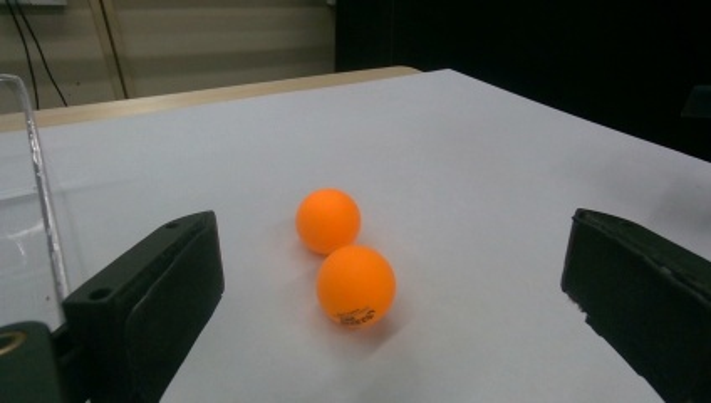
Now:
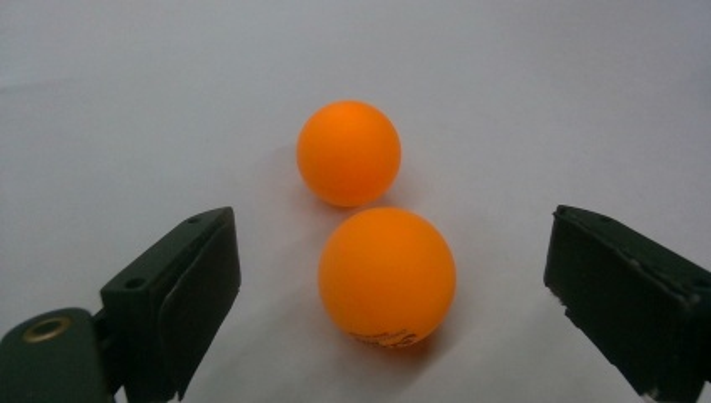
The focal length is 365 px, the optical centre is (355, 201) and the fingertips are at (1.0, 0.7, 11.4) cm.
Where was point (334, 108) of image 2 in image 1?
[317, 192]
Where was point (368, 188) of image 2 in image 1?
[341, 239]
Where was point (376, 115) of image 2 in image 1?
[344, 195]
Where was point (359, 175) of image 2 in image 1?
[336, 230]
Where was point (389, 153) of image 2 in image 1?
[353, 217]
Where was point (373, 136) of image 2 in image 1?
[342, 207]
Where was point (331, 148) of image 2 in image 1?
[317, 215]
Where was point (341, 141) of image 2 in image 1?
[323, 211]
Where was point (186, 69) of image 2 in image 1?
[208, 171]
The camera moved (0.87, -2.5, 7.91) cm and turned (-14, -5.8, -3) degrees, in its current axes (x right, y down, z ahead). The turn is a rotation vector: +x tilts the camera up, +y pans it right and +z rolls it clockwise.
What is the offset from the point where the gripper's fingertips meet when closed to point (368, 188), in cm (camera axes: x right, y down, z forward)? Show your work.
Same point in image 1: (341, 239)
Lens distortion: small
Corrected for the turn = (341, 239) rotated by (14, 5.8, 3) degrees = (379, 149)
Disparity in y = 149 - 188 = -39 px
Pixels from centre = 149 - 201 = -52 px
Depth = (focal length · move down - pixels from centre · move ahead) / disparity = (365 · (-2.5) - (-52) · 7.91) / (-39) = (-912.5 - (-411.32)) / (-39) = -501.18 / (-39) = 12.9 cm
Right of the camera = (x - centre x) · depth / focal length = (368 - 355) · 12.9 / 365 = 0.5 cm
Down from the camera = (y - centre y) · depth / focal length = (188 - 201) · 12.9 / 365 = -0.5 cm
From the fingertips = (right, down, depth) - fingertips = (0.5, -0.5, 12.9) - (1.0, 0.7, 11.4) = (-0.5, -1.2, 1.5) cm
Between the fingers? no
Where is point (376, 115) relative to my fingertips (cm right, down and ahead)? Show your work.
Same point in image 1: (344, 195)
Lens distortion: small
Corrected for the turn = (344, 195) rotated by (14, 5.8, 3) degrees = (384, 104)
Disparity in y = 104 - 115 = -11 px
Pixels from centre = 104 - 201 = -97 px
Depth = (focal length · move down - pixels from centre · move ahead) / disparity = (365 · (-2.5) - (-97) · 7.91) / (-11) = (-912.5 - (-767.27)) / (-11) = -145.23 / (-11) = 13.2 cm
Right of the camera = (x - centre x) · depth / focal length = (376 - 355) · 13.2 / 365 = 0.8 cm
Down from the camera = (y - centre y) · depth / focal length = (115 - 201) · 13.2 / 365 = -3.1 cm
From the fingertips = (right, down, depth) - fingertips = (0.8, -3.1, 13.2) - (1.0, 0.7, 11.4) = (-0.2, -3.8, 1.8) cm
Between the fingers? no
